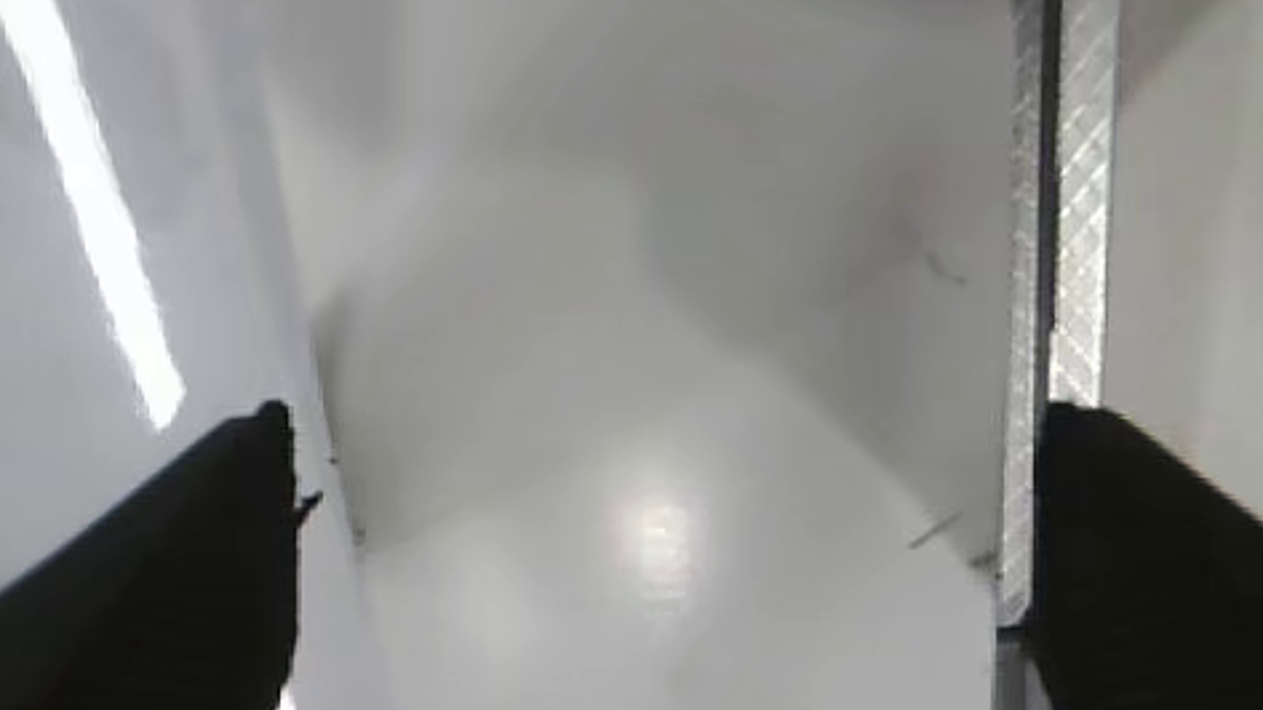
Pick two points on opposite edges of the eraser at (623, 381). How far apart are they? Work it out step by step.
Actual size ≈ 6.2 cm
Edge pixels: (324, 381), (994, 381)
Apparent size = 994 - 324 = 670 px
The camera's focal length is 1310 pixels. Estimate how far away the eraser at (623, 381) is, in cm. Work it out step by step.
Depth = focal length · actual size / apparent size = 1310 · 6.2 / 670 = 12.1 cm
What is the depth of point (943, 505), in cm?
12.2
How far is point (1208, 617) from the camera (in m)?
0.085
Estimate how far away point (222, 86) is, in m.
0.158
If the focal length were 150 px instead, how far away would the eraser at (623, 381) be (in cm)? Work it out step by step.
Depth = focal length · actual size / apparent size = 150 · 6.2 / 670 = 1.4 cm
